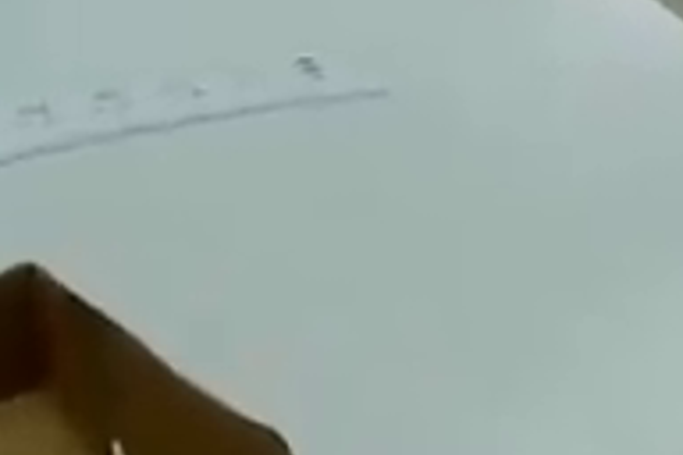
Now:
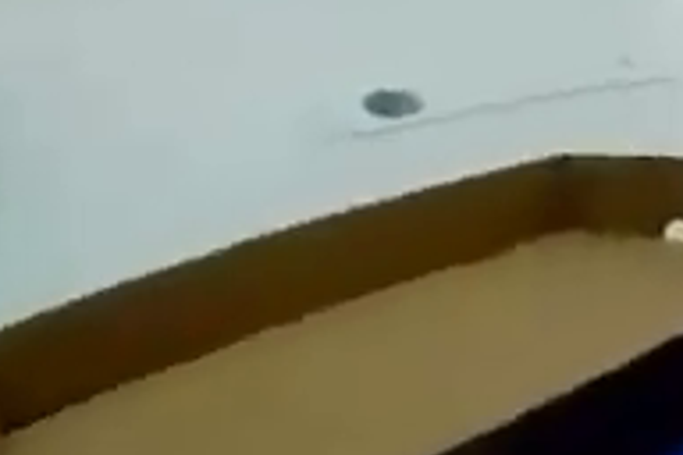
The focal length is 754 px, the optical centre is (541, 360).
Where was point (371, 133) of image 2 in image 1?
out of view
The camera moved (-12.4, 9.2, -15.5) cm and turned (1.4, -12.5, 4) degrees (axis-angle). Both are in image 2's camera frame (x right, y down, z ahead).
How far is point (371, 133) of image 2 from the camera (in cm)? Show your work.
In image 1: out of view, so can't triangulate
Depth ~ 45.6 cm
